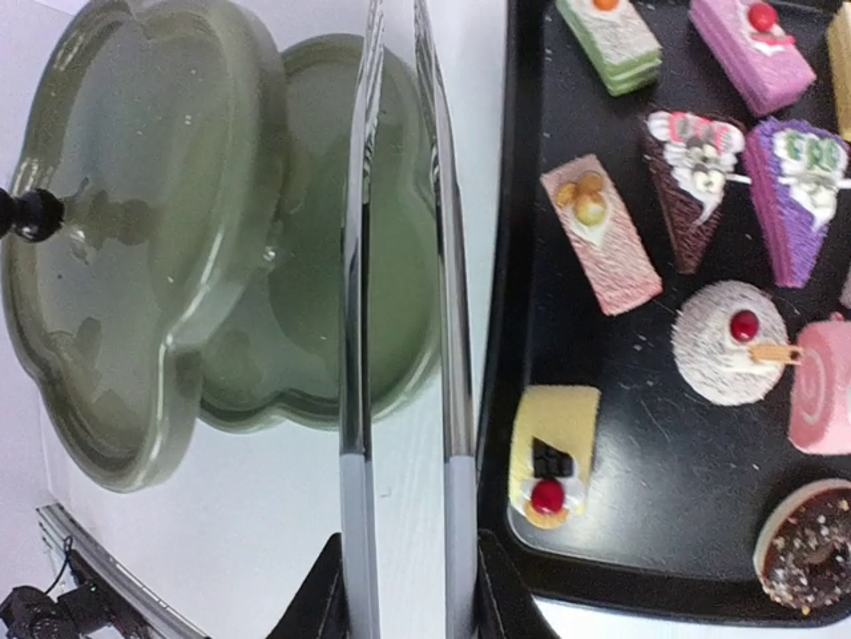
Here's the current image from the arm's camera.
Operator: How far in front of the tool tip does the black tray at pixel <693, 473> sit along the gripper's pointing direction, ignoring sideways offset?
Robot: 7 cm
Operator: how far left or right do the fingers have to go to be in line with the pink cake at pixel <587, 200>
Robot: Right by 7 cm
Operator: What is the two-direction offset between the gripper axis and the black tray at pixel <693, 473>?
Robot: Right by 14 cm, then down by 6 cm
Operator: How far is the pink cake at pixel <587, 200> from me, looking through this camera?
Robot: 16 cm
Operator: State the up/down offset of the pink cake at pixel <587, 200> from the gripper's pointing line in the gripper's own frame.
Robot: Up by 6 cm
